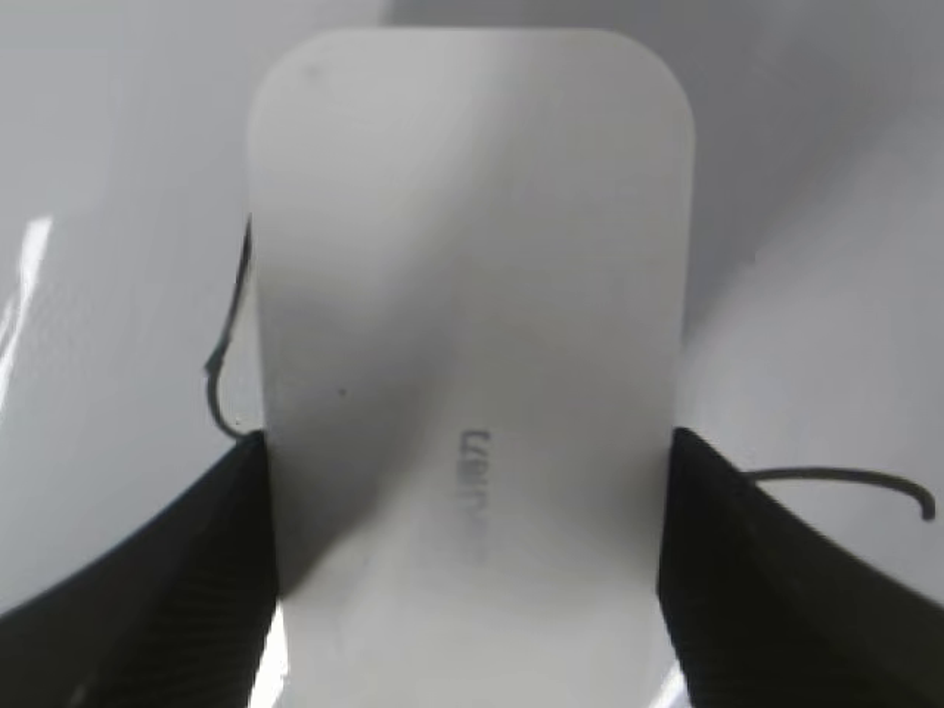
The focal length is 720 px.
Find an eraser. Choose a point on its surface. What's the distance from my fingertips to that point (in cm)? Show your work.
Where the fingertips would meet: at (468, 478), depth ≈ 12.1 cm
Eraser: at (469, 295), depth ≈ 10.1 cm
Forward = object depth − fingertip depth = 10.1 − 12.1 = -2.0 cm
Right of the fingertips ≈ 0.0 cm
Down from the fingertips ≈ -3.0 cm
Distance = √(forward² + right² + down²) = √((-2.0)² + 0.0² + (-3.0)²) = 3.6 cm
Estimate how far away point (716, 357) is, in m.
0.18
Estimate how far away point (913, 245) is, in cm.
16.8
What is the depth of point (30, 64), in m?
0.18
